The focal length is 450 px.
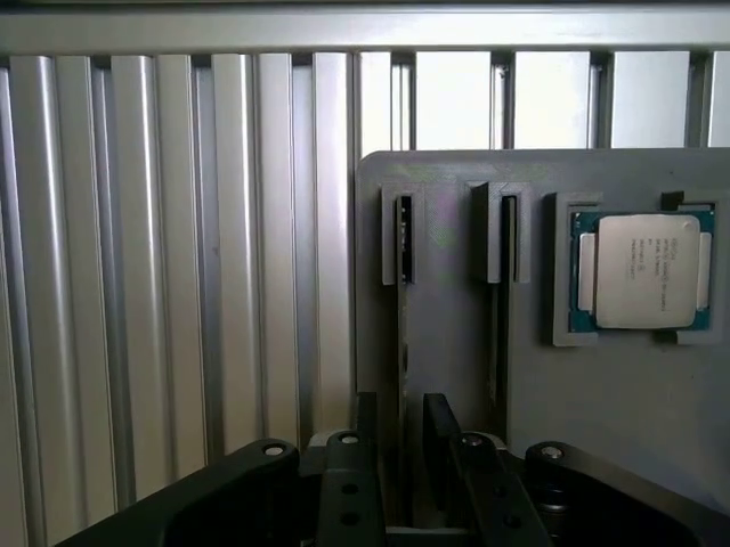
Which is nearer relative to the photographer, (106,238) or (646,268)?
(646,268)

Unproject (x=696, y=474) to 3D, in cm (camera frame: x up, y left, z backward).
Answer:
(-8.1, -13.8, -18.4)

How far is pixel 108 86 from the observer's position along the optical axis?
181 mm

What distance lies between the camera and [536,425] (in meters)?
0.182

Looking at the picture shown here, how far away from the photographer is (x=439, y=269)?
0.580 feet

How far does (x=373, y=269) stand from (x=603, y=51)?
12.7 centimetres

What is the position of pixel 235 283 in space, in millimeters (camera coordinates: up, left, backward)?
(-2, 53, -184)

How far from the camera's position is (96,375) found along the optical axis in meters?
0.187

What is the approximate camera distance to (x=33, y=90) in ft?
0.584

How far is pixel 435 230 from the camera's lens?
0.176 meters

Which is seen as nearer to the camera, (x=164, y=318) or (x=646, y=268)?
(x=646, y=268)

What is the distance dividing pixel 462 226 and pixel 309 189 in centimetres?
6.3

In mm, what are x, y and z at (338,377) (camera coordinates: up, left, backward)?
(-41, 11, -186)

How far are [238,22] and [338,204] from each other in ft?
0.268

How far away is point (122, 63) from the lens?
0.580 ft

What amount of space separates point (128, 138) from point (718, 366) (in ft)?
0.840

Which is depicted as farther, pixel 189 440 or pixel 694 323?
pixel 189 440

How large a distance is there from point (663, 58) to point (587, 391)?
13.7cm

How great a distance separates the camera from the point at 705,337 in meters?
0.168

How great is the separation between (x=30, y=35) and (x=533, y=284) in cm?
22.2

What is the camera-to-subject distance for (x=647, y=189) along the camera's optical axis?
0.174 meters
